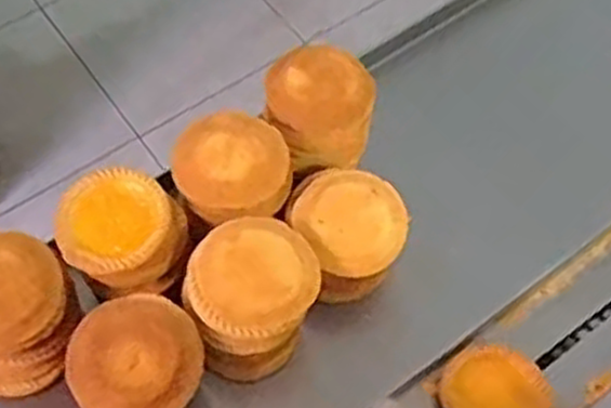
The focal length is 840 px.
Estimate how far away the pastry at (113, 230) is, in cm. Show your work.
Edges: (54, 230), (188, 230)
Real size: about 8.3 cm
Size in the image = 188 - 54 = 134 px
Distance from the camera = focal length * real size / size in the image = 840 * 8.3 / 134 = 52.0 cm
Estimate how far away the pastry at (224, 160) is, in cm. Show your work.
Edges: (170, 169), (292, 169)
Real size: about 7.6 cm
Size in the image = 292 - 170 = 122 px
Distance from the camera = focal length * real size / size in the image = 840 * 7.6 / 122 = 52.3 cm
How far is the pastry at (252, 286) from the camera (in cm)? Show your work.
Edges: (182, 287), (320, 287)
Real size: about 8.2 cm
Size in the image = 320 - 182 = 138 px
Distance from the camera = focal length * real size / size in the image = 840 * 8.2 / 138 = 49.9 cm
